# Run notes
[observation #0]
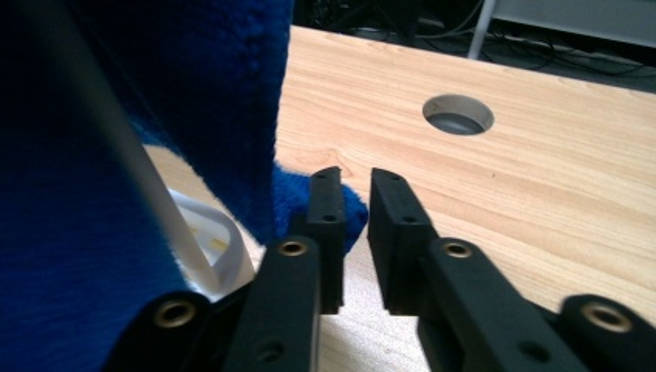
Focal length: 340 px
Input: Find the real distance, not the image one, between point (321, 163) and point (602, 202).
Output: 160 millimetres
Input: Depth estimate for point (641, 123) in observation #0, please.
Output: 227 millimetres
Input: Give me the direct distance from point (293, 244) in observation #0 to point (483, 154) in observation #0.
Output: 180 millimetres
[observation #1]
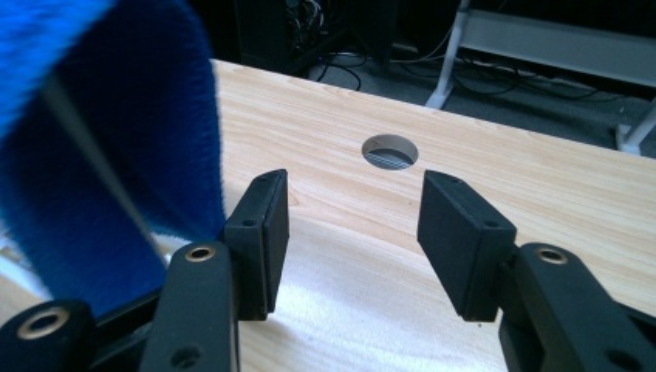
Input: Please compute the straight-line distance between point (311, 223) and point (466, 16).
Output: 1340 millimetres
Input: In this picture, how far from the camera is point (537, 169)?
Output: 279 millimetres
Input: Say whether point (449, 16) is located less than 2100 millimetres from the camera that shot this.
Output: yes
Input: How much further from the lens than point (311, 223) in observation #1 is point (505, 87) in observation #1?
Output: 1351 millimetres
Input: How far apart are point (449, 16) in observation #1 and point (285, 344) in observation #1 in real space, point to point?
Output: 1773 millimetres
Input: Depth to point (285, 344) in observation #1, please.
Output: 183 millimetres
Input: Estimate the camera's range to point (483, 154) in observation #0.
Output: 213 millimetres
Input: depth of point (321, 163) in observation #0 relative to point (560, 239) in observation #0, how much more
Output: 43 millimetres
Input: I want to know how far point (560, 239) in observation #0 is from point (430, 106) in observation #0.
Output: 127 millimetres
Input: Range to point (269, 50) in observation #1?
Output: 1491 millimetres
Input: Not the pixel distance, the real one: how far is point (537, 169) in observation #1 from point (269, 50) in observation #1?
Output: 1413 millimetres
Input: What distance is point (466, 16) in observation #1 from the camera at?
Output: 1270 millimetres
